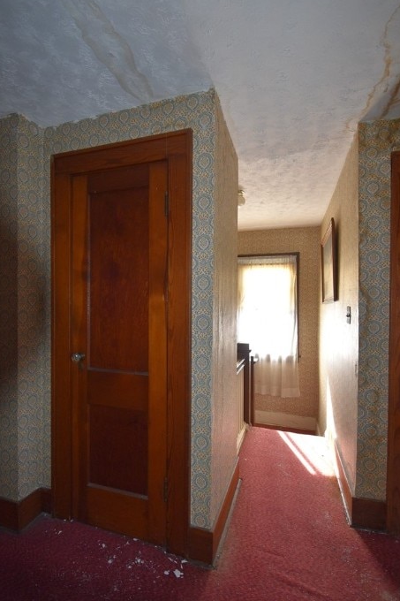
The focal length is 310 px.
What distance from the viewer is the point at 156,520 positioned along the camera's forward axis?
1605 mm

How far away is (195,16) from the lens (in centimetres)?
114

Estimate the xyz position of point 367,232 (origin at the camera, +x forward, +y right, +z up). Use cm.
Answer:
(182, 96, 39)

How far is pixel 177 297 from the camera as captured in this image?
1555 millimetres

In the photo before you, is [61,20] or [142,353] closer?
[61,20]

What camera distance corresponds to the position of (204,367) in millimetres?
1522

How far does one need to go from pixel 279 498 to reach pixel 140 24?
2.61 m

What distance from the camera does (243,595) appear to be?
1346mm

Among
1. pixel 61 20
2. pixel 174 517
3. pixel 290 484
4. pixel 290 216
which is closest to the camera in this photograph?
pixel 61 20

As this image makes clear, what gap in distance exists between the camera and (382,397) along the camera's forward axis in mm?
1801

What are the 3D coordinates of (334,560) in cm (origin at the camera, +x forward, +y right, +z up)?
(156, 67, -129)

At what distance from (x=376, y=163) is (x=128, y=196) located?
1417 millimetres

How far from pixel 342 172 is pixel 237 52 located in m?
1.53

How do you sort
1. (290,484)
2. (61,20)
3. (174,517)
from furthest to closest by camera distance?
(290,484), (174,517), (61,20)

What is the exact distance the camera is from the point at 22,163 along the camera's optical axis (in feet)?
5.75

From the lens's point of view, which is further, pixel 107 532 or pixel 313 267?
pixel 313 267

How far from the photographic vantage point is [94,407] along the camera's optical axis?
177 centimetres

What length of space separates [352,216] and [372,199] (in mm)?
229

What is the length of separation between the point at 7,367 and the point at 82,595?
3.77ft

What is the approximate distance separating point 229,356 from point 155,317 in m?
0.62

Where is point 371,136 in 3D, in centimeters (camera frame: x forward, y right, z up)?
(184, 98, 94)

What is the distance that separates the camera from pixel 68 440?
179cm

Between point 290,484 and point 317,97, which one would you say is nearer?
point 317,97
